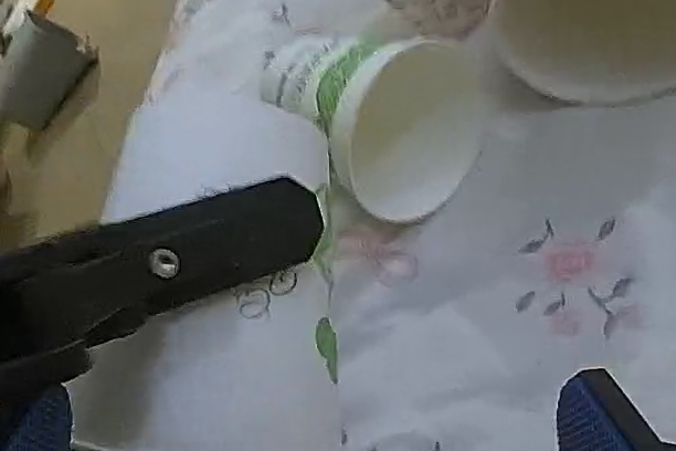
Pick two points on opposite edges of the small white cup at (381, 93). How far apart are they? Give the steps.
Actual size ≈ 8.1 cm
Endpoints: (331, 38), (461, 182)
Size in the image = √((461 − 331)² + (182 − 38)²) = 194 px
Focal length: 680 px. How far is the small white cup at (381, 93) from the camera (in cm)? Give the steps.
Depth = focal length × actual size ÷ size in the image = 680 × 8.1 ÷ 194 = 28.4 cm
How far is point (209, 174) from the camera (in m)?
0.142
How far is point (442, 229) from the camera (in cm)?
27.7
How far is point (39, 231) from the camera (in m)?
1.460
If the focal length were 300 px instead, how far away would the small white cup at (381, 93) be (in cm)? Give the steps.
Depth = focal length × actual size ÷ size in the image = 300 × 8.1 ÷ 194 = 12.5 cm
